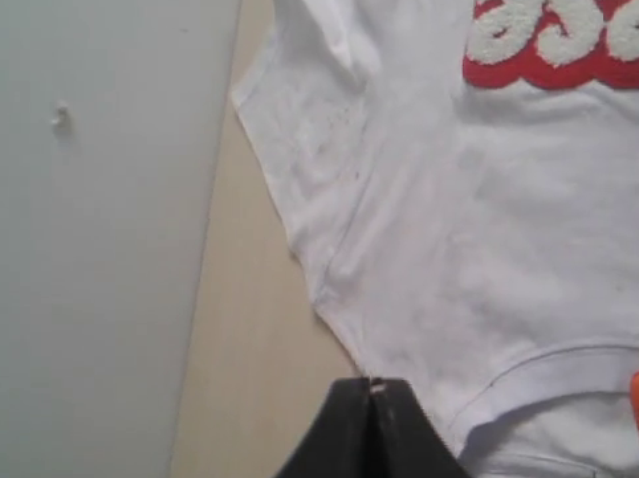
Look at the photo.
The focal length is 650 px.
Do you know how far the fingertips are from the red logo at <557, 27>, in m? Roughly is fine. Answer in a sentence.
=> The separation between the fingertips and the red logo at <557, 27> measures 0.24 m.
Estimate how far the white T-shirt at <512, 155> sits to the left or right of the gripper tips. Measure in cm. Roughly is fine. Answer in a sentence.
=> Taken left-right from the claw, the white T-shirt at <512, 155> is located 7 cm right.
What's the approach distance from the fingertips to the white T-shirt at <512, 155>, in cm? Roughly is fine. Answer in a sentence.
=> The remaining forward travel before the fingers are even with the white T-shirt at <512, 155> is 21 cm.
